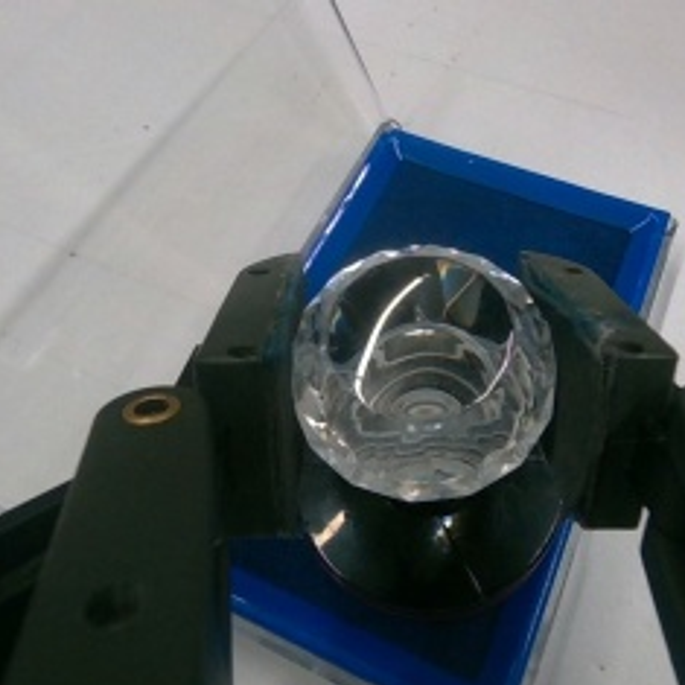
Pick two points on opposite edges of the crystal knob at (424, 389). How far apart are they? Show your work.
Real span ≈ 4.0 cm
Edges: (424, 246), (424, 499)
Span in pixels = 499 - 246 = 253 px
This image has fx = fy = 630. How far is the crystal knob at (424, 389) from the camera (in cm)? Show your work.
Depth = focal length × real span / span in pixels = 630 × 4.0 / 253 = 10.0 cm
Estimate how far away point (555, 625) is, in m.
0.134
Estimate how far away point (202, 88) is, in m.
0.218
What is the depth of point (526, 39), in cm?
22.4
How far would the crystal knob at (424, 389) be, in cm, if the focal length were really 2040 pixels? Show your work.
Depth = focal length × real span / span in pixels = 2040 × 4.0 / 253 = 32.3 cm
